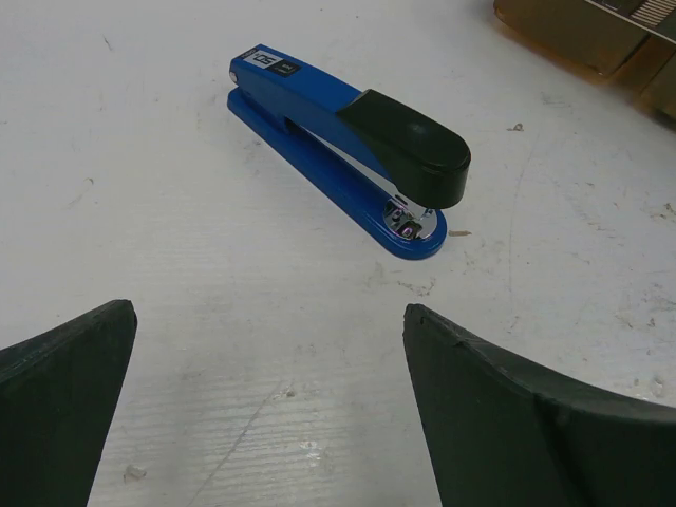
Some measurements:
Query: Tool tip moves 0.053 m along its heading. Still short of the stapler located at (303,110) afterwards?
Result: Yes.
Query: Does the stapler located at (303,110) lie left or right of the jaws?
Result: right
